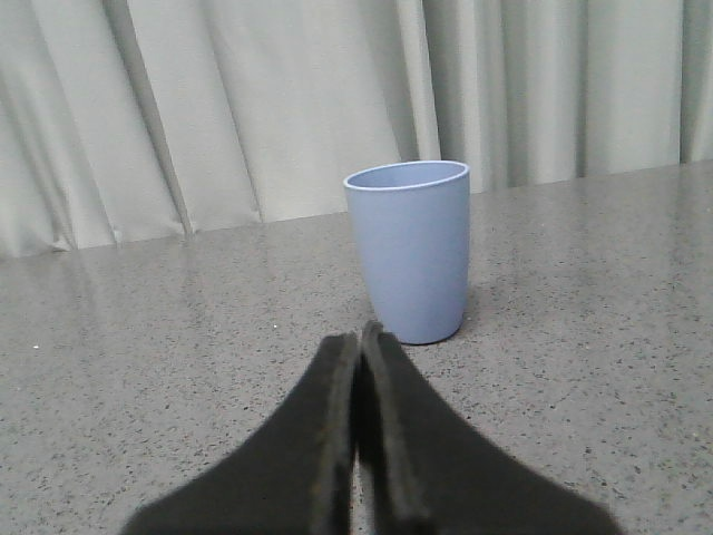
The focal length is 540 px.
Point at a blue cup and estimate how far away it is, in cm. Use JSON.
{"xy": [409, 208], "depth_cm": 30.3}
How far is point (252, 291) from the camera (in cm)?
47.1
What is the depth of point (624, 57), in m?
0.685
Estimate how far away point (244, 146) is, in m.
0.672
